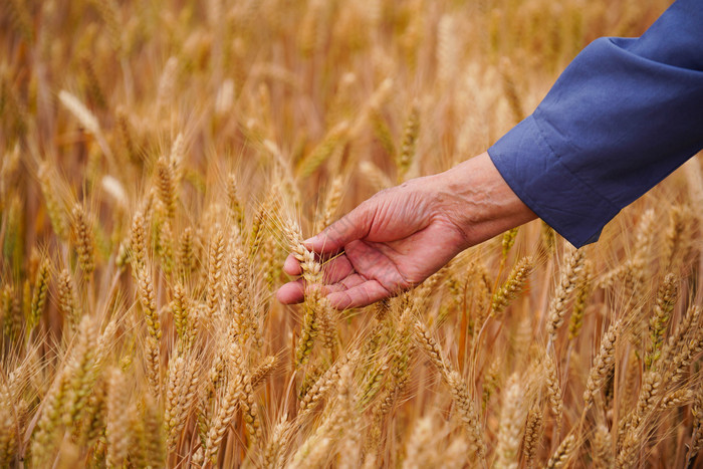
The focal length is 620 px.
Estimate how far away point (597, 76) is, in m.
0.48
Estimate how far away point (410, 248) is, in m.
0.53
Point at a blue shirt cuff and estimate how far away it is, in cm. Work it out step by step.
Pixel: (549, 185)
Edge pixels: (503, 136), (599, 235)
Size in the image = √((599 − 503)² + (235 − 136)²) = 138 px
Physical size ≈ 11.1 cm
Distance = focal length × physical size ÷ size in the image = 620 × 11.1 ÷ 138 = 49.9 cm
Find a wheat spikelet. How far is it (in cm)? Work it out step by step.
Pixel: (226, 404)
Edge pixels: (211, 461), (238, 345)
Size in the image = √((238 − 211)² + (461 − 345)²) = 119 px
Physical size ≈ 8.1 cm
Distance = focal length × physical size ÷ size in the image = 620 × 8.1 ÷ 119 = 42.2 cm
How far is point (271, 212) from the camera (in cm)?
49.6
